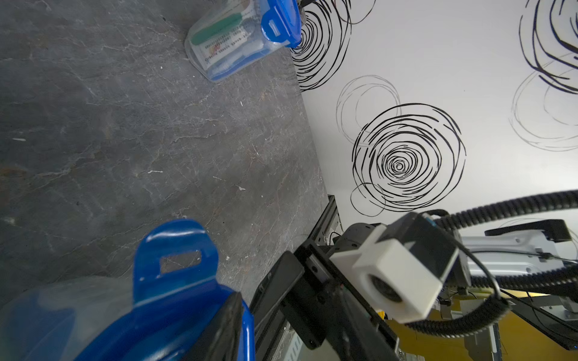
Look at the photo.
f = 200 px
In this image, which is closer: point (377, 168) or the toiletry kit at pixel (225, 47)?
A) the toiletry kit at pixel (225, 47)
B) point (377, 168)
A) the toiletry kit at pixel (225, 47)
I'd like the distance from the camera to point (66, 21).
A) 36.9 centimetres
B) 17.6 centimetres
B) 17.6 centimetres
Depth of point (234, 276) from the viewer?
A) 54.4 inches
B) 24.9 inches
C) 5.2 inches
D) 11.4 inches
D) 11.4 inches
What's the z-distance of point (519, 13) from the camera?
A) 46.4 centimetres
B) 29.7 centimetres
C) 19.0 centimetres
A) 46.4 centimetres
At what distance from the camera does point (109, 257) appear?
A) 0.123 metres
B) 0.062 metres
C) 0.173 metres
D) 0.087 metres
C) 0.173 metres
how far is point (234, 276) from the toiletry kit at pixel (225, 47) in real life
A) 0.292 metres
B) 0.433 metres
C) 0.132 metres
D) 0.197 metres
A) 0.292 metres
